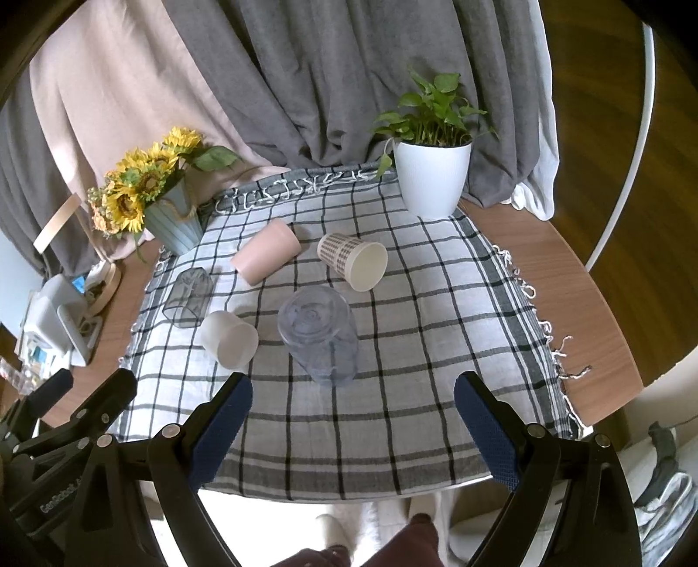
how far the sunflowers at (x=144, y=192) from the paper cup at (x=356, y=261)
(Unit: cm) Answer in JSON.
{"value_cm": 40.0}
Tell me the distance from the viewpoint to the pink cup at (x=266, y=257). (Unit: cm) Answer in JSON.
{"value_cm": 41.4}
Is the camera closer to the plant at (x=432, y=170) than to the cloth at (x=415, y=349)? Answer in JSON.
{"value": false}
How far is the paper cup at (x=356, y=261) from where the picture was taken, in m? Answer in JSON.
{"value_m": 0.355}
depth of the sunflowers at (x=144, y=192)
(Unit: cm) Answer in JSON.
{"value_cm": 34.2}
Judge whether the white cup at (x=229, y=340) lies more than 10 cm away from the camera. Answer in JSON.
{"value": true}
